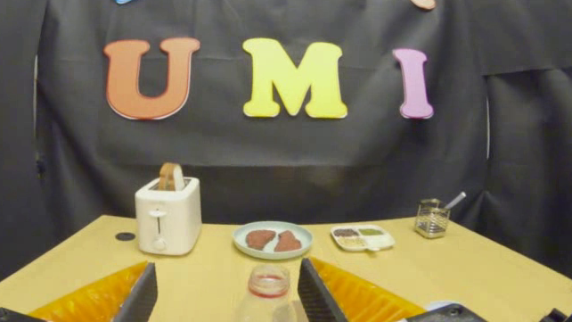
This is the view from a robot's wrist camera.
What's the camera depth reading for the white toaster @ (167, 215)? -> 57.5 centimeters
What's the camera depth reading for point (6, 51)? -> 50.4 centimeters
What's the camera depth reading for the small tray @ (363, 237)? -> 74.9 centimeters
What's the camera depth reading for the plate @ (272, 239)? -> 72.9 centimeters
What's the camera depth reading for point (382, 73)? -> 99.6 centimeters
What's the camera depth reading for point (396, 58)? -> 101.3 centimeters
How far does point (136, 186) lie from the point of view of this shot? -> 83.1 centimeters
Does point (242, 85) lie beyond 200 centimeters of the camera? (yes/no) -> no
